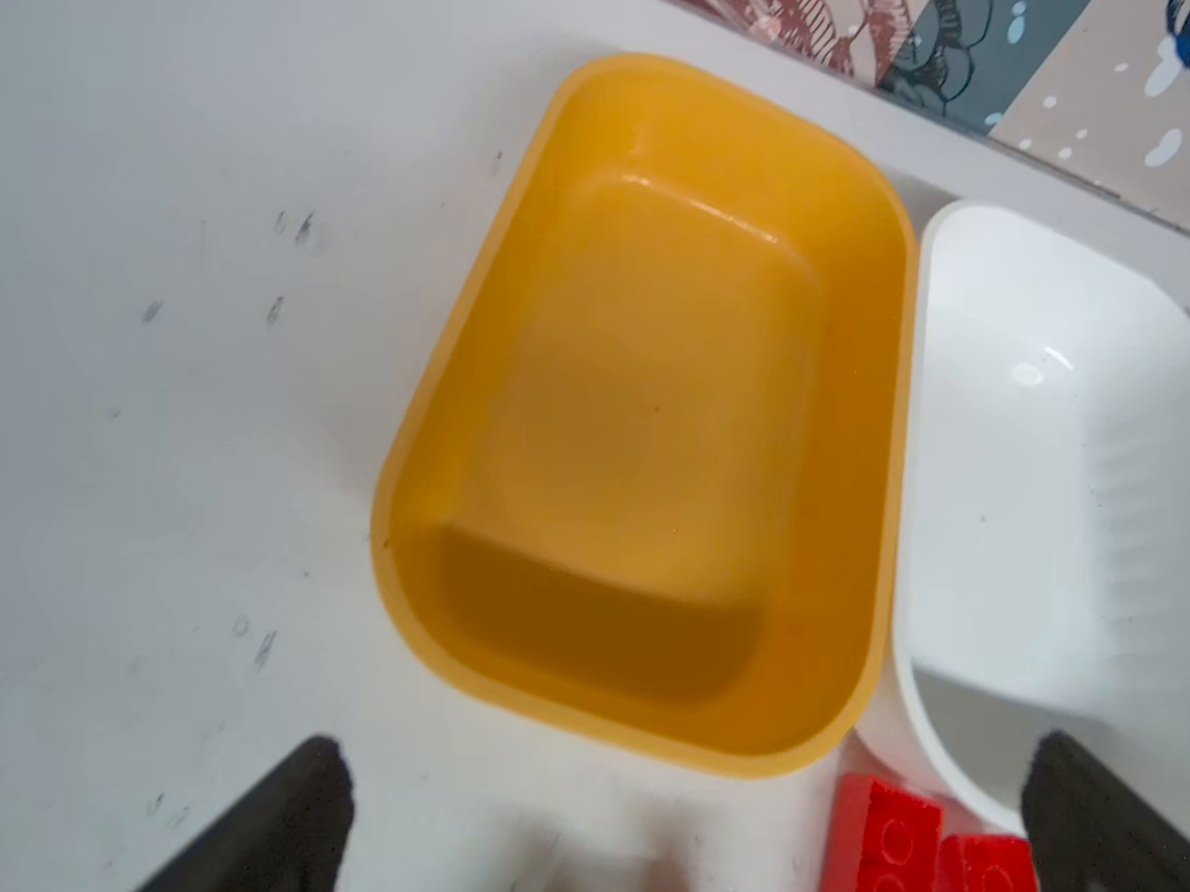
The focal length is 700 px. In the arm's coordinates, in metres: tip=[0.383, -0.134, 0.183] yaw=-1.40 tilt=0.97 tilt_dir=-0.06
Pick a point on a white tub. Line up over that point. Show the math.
White tub: at (1078, 617)
Where the gripper would land: (514, 758)
Gap right in the image: about 0.254 m
Gap up in the image: about 0.053 m
Image right, in the arm's axes = (cos(yaw), sin(yaw)) = (cos(-1.40), sin(-1.40)) = (0.170, -0.985)
Image up, in the arm's axes = (-sin(yaw), cos(yaw)) = (0.985, 0.170)
Move = gap right * image right + gap up * image up = 0.254 * (0.170, -0.985) + 0.053 * (0.985, 0.170) = (0.095, -0.241) m
New position = tip + move = (0.383, -0.134) + (0.095, -0.241) = (0.478, -0.375) m
Length of the move = sqrt(0.095^2 + (-0.241)^2) = 0.259 m
Lined up before moving (within 0.02 m)? 0.259 >= 0.02, so no
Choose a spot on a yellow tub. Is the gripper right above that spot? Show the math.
Yellow tub: at (641, 487)
Where the gripper would land: (514, 758)
Gap right in the image: about 0.041 m
Gap up in the image: about 0.091 m
Image right, in the arm's axes = (cos(yaw), sin(yaw)) = (cos(-1.40), sin(-1.40)) = (0.170, -0.985)
Image up, in the arm's axes = (-sin(yaw), cos(yaw)) = (0.985, 0.170)
Move = gap right * image right + gap up * image up = 0.041 * (0.170, -0.985) + 0.091 * (0.985, 0.170) = (0.097, -0.025) m
New position = tip + move = (0.383, -0.134) + (0.097, -0.025) = (0.480, -0.159) m
Length of the move = sqrt(0.097^2 + (-0.025)^2) = 0.100 m
Lined up (within 0.02 m)? 0.100 >= 0.02, so no
